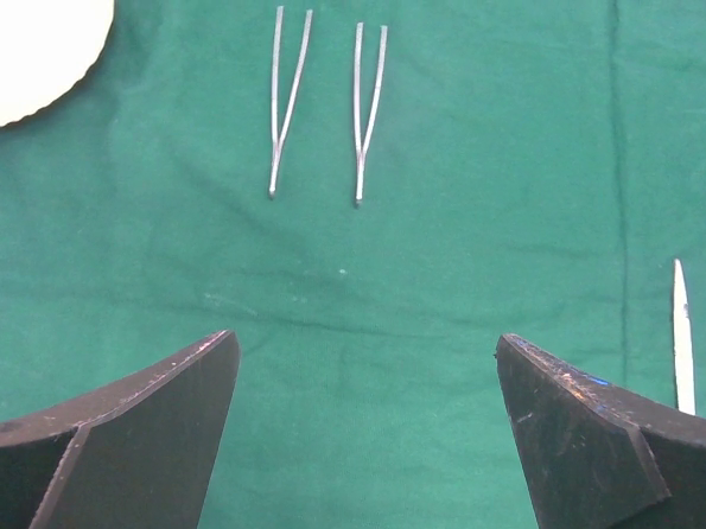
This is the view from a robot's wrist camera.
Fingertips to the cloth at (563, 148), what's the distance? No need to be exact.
~24 cm
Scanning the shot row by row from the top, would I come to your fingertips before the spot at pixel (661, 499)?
yes
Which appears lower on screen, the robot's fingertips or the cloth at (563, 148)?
the robot's fingertips
